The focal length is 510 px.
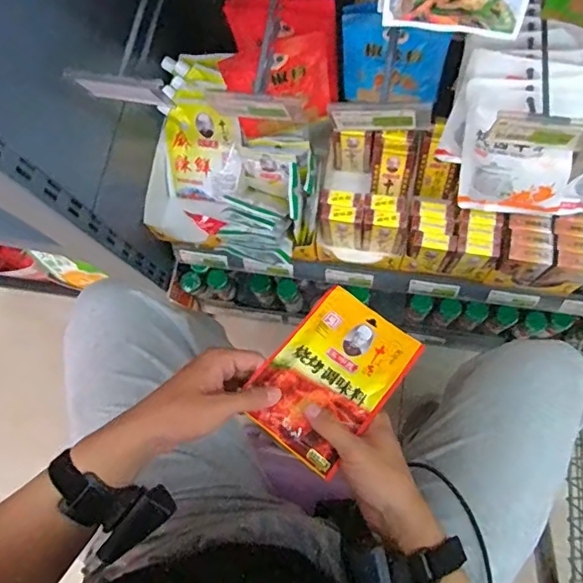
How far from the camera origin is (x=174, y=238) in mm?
875

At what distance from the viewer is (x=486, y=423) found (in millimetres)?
561

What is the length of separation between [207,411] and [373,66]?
44.7 cm

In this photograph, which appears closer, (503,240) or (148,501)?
(148,501)

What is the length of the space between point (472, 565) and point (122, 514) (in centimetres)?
34.3

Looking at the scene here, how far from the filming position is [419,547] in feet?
1.391

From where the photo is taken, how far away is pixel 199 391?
464 millimetres

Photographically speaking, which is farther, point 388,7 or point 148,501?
point 148,501

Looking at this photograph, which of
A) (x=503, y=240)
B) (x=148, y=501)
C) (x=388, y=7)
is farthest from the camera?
(x=503, y=240)

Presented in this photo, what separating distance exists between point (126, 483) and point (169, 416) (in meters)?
0.072

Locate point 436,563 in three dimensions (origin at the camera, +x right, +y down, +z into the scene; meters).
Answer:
(0.123, 0.229, 0.423)

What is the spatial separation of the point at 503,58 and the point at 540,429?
405 mm

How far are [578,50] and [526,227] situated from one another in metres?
0.253

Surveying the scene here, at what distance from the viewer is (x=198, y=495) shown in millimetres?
588

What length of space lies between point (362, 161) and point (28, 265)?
0.666 m

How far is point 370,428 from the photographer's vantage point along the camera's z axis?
0.479 metres

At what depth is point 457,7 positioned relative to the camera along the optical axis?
0.397 m

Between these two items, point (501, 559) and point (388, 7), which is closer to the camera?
point (388, 7)

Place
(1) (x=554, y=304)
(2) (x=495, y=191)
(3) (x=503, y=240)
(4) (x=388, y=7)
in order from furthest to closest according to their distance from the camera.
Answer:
(1) (x=554, y=304) > (3) (x=503, y=240) > (2) (x=495, y=191) > (4) (x=388, y=7)

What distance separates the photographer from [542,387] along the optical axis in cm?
55.8

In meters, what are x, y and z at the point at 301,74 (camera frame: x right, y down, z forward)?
(0.014, -0.264, 0.616)

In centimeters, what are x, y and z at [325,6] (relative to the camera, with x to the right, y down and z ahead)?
(3.9, -31.9, 56.4)

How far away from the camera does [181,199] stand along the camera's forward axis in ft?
2.968
